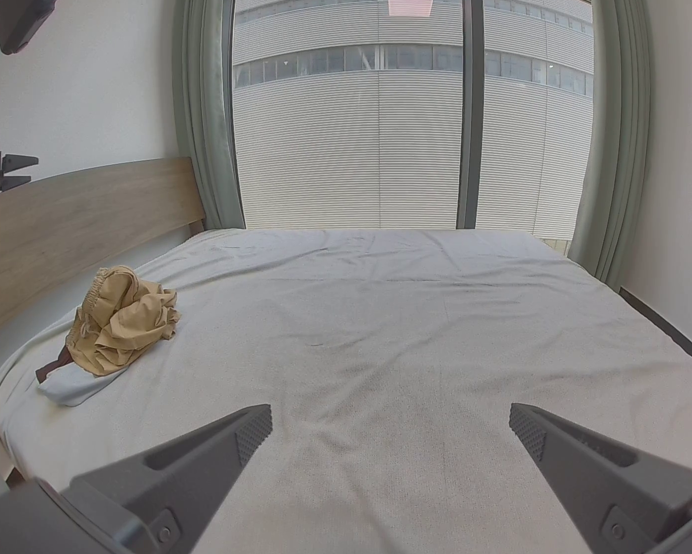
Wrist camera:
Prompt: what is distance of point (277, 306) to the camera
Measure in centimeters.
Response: Somewhere near 68.0 centimeters.

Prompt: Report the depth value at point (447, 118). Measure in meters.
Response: That's 1.221 meters.

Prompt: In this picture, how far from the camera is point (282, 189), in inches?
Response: It's 61.1 inches away.

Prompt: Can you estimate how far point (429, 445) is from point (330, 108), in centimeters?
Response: Estimated: 158.2 centimeters.

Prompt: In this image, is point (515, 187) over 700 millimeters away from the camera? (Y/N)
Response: Y

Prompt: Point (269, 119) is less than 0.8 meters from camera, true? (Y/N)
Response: N

